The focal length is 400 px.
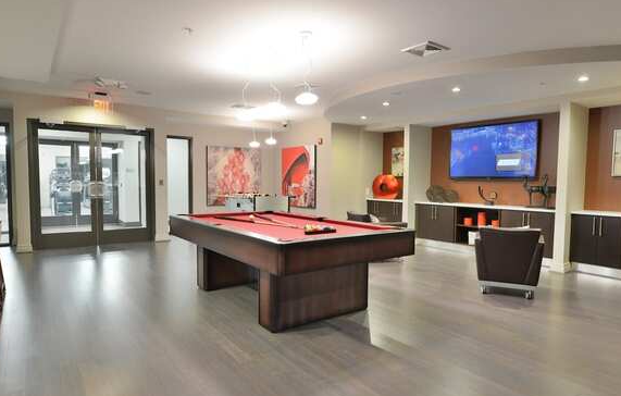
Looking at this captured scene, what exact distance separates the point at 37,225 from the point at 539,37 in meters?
8.30

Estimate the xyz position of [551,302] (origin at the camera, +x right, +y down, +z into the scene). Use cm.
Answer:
(275, 119, 440)

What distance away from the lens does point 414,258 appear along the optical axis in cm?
691

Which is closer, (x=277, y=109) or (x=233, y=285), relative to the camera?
(x=233, y=285)

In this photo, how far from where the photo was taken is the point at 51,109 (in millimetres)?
7426

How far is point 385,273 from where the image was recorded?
576 cm

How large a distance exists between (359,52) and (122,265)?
4.61 metres

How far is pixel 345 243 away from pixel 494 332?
1613 mm

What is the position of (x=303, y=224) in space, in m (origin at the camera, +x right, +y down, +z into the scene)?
(-0.07, 0.30, 4.50)

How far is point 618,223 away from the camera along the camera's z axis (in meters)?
5.44

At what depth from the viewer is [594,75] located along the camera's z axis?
4.62m

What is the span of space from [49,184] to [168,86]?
10.4 ft

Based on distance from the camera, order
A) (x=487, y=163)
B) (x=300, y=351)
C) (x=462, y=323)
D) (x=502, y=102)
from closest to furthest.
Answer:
(x=300, y=351) → (x=462, y=323) → (x=502, y=102) → (x=487, y=163)

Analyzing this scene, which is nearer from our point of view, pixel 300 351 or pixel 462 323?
pixel 300 351

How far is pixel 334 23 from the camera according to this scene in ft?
12.2

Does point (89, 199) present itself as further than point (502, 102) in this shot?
Yes

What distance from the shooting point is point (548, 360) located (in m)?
2.94

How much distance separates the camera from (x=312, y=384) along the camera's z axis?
2.63 meters

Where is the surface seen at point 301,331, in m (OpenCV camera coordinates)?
(-0.08, 1.20, 3.59)

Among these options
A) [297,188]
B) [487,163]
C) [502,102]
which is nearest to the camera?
[502,102]

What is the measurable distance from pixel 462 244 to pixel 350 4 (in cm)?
556

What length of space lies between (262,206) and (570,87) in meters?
6.39

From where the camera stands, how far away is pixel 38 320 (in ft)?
12.5
